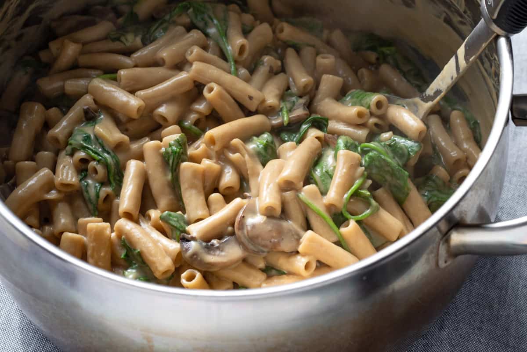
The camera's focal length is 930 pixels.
Depth of the green leaf at (391, 57) from the viewer, in mm?
585 millimetres
What's the length of the vector from the spinach leaf at (175, 161) to the spinach stem at (324, 219), in mm?
89 millimetres
Let me know the depth of the pasta tube at (227, 84). Answer in mm.
537 millimetres
Say which is more distant from the camera: pixel (158, 34) or the spinach stem at (324, 219).
pixel (158, 34)
What depth does the camera see the spinach leaf at (175, 161) at, in mm?
508 millimetres
